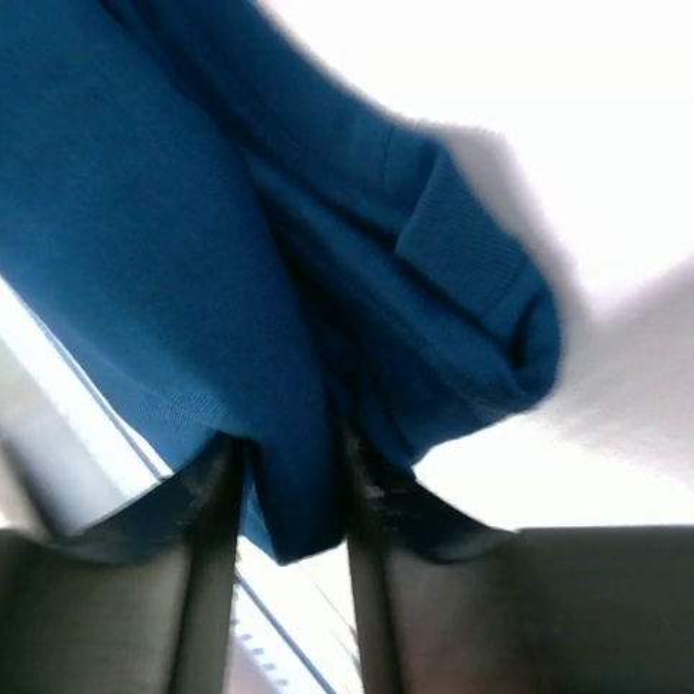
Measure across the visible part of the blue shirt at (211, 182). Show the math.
True size ≈ 9.9 cm
Opposite edges: (46, 325), (332, 79)
Size in pixels = √((332 - 46)² + (325 - 79)²) = 377 px
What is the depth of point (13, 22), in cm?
13.9
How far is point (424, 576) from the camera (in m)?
0.046
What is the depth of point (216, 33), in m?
0.139
